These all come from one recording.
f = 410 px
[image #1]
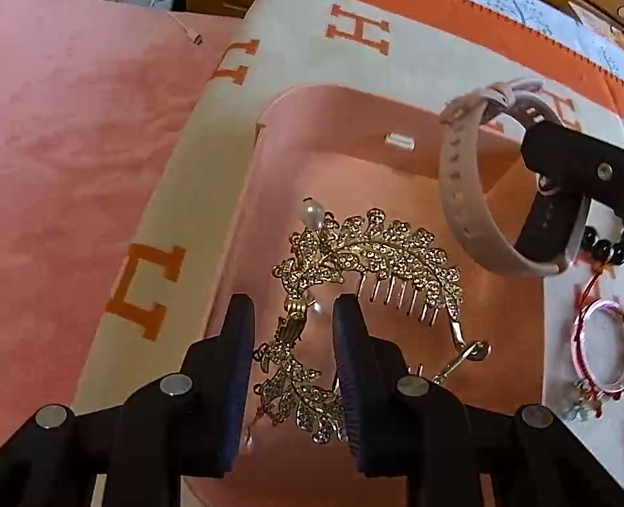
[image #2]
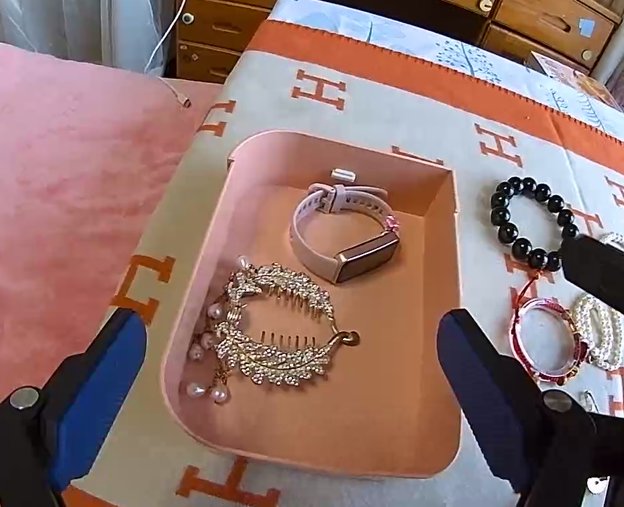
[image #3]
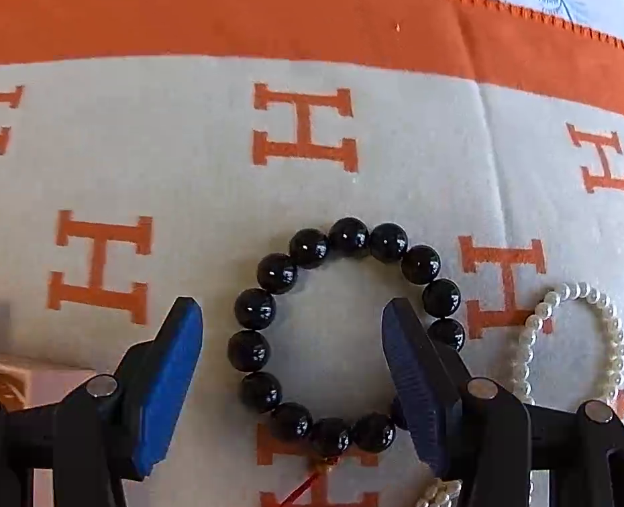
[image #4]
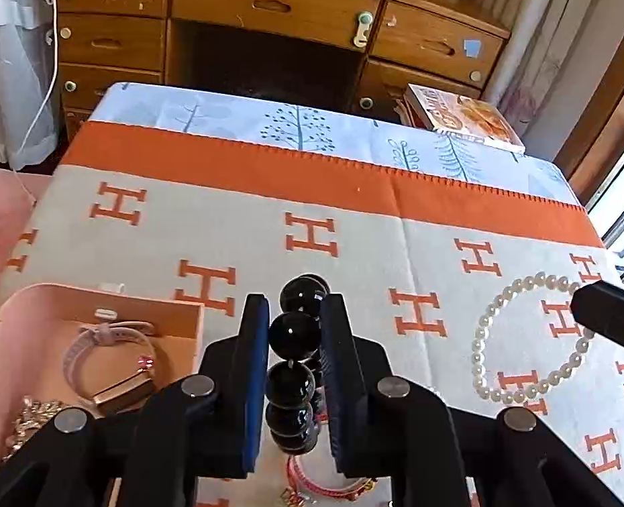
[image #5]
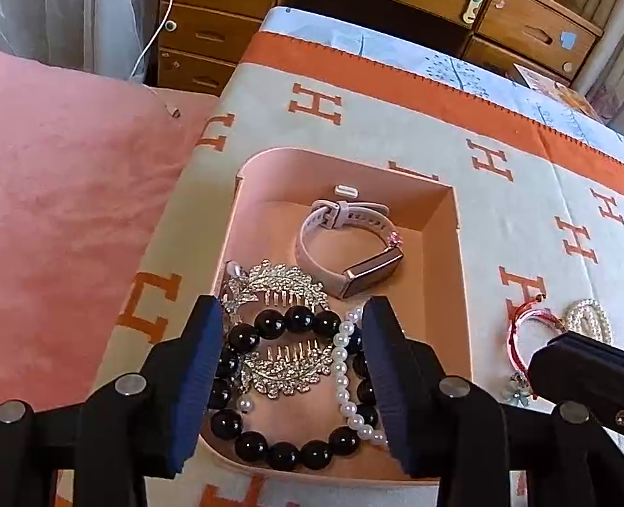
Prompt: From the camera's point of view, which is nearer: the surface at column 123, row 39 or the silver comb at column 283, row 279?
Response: It's the silver comb at column 283, row 279.

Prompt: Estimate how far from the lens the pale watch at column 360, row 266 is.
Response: Its depth is about 0.228 m.

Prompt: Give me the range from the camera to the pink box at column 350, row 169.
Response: Looks like 0.245 m.

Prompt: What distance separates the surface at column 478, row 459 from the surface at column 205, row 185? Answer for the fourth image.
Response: About 0.347 m apart.

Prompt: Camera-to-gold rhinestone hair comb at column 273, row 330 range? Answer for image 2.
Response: The depth is 0.218 m.

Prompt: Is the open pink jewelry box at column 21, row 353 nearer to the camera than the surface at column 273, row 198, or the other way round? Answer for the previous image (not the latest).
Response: The open pink jewelry box at column 21, row 353, it seems.

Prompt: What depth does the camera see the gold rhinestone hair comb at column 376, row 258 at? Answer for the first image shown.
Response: Around 0.139 m.

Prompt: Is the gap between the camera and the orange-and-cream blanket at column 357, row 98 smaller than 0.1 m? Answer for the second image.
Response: No.

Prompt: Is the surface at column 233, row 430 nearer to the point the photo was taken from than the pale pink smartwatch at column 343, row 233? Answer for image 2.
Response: Yes.

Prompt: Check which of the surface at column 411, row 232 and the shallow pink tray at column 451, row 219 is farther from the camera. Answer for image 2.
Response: The surface at column 411, row 232.

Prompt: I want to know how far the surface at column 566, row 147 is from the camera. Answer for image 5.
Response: It's about 0.426 m away.

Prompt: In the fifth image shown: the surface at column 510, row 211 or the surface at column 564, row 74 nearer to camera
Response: The closer one is the surface at column 510, row 211.

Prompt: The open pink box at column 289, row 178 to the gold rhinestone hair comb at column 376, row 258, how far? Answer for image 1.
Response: It comes to 0.079 m.

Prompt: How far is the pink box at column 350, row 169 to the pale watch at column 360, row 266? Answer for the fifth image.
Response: Roughly 0.061 m.

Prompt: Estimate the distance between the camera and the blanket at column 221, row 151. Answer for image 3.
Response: It's about 0.170 m away.

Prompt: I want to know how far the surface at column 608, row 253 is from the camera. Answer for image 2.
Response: It's about 0.122 m away.

